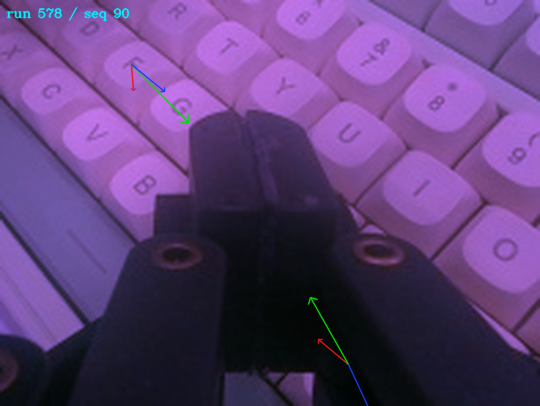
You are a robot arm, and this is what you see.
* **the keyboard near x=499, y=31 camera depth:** 13.5 cm
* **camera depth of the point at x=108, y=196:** 12.7 cm
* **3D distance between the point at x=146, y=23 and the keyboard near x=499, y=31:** 8.4 cm
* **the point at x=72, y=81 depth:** 14.2 cm
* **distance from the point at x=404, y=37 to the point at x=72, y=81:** 8.1 cm
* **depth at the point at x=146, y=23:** 15.0 cm
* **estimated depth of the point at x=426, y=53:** 14.1 cm
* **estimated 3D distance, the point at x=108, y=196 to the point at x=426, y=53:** 8.0 cm
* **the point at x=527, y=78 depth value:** 13.4 cm
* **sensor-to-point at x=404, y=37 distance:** 14.5 cm
